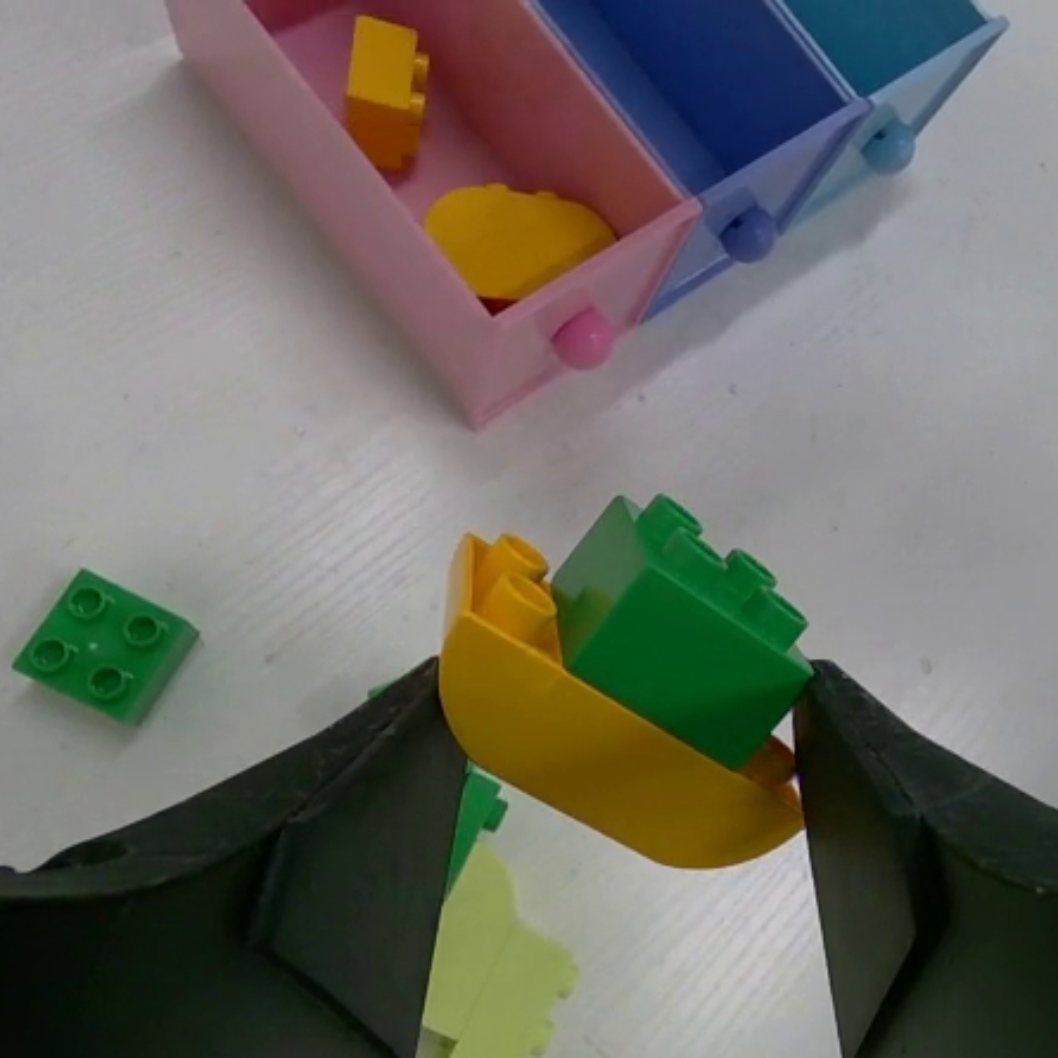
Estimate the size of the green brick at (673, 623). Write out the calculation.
Actual span ~ 4.1 cm
Opposite edges: (574, 552), (790, 706)
Apparent span = sqrt((790 - 574)**2 + (706 - 552)**2) = 265 px
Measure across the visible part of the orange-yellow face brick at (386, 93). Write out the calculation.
Actual span ~ 2.4 cm
Opposite edges: (346, 91), (422, 96)
Apparent span = sqrt((422 - 346)**2 + (96 - 91)**2) = 76 px
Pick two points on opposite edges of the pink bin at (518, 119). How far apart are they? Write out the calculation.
Actual span ~ 9.4 cm
Opposite edges: (323, 226), (559, 43)
Apparent span = sqrt((559 - 323)**2 + (226 - 43)**2) = 299 px
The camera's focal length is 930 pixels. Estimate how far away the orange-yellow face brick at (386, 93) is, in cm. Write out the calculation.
Distance from the camera = focal length * actual span / apparent span = 930 * 2.4 / 76 = 29.4 cm
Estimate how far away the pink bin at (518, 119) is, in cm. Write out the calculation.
Distance from the camera = focal length * actual span / apparent span = 930 * 9.4 / 299 = 29.2 cm
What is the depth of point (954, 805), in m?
0.09
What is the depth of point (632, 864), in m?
0.29
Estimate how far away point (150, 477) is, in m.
0.28
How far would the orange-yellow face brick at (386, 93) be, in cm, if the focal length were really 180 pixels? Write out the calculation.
Distance from the camera = focal length * actual span / apparent span = 180 * 2.4 / 76 = 5.7 cm
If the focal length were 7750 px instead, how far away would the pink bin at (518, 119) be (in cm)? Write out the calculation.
Distance from the camera = focal length * actual span / apparent span = 7750 * 9.4 / 299 = 243.6 cm
